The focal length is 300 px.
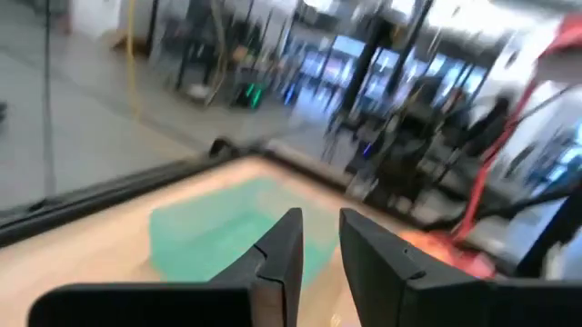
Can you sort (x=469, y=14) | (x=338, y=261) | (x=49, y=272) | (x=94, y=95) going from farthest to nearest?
(x=94, y=95) → (x=469, y=14) → (x=338, y=261) → (x=49, y=272)

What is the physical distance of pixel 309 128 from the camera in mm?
4634

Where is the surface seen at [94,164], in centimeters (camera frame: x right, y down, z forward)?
(-138.3, -1.3, 202.6)

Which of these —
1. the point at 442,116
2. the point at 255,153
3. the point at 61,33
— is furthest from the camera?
the point at 61,33

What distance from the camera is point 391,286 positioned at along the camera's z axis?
0.206 feet

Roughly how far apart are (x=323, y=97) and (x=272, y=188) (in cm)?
417.4

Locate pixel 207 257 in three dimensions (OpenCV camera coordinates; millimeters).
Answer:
(-116, 123, 399)

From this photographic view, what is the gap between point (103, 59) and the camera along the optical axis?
488.7cm

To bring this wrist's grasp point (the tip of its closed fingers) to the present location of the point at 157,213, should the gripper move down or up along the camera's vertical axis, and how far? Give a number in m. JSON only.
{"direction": "down", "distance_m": 0.038}

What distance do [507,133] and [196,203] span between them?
68.0 cm

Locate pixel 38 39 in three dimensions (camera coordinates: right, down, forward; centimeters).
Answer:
(-399.8, -200.0, 457.9)

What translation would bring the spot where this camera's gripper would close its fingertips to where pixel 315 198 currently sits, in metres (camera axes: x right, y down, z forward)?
(0.041, 0.055, 0.582)

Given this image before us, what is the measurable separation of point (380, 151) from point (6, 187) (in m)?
1.982

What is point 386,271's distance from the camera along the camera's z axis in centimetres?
6.5

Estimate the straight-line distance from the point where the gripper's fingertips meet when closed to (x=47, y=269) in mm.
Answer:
344

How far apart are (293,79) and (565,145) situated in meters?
3.546

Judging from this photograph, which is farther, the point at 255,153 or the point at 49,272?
the point at 255,153

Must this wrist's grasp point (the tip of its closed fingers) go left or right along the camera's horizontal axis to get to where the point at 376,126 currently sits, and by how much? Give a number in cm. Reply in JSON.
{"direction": "right", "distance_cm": 15.4}

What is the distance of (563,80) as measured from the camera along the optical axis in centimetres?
57.6

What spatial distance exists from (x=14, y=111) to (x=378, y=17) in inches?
113.41

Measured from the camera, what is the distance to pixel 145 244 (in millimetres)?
383

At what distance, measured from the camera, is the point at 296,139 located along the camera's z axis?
4.011 metres

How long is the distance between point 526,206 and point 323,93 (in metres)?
4.176

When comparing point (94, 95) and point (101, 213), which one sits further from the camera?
point (94, 95)

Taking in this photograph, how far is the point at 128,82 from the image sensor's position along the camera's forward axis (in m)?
4.229

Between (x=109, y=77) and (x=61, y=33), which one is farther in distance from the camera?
(x=61, y=33)

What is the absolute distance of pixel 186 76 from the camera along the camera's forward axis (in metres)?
4.670
